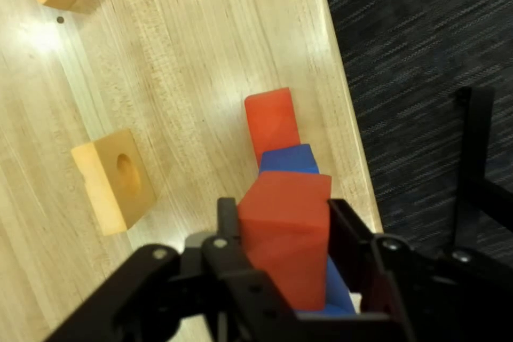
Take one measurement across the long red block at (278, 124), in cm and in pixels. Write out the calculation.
Physical span ≈ 3.6 cm
Edges: (249, 131), (295, 121)
Apparent span = sqrt((295 - 249)^2 + (131 - 121)^2) = 47 px
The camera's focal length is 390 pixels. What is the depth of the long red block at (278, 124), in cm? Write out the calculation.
Depth = focal length * physical span / apparent span = 390 * 3.6 / 47 = 29.9 cm
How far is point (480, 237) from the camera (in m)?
1.312
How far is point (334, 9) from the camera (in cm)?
120.5
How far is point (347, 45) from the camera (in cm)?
122.9
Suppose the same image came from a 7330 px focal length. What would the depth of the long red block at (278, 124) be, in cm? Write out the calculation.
Depth = focal length * physical span / apparent span = 7330 * 3.6 / 47 = 561.4 cm
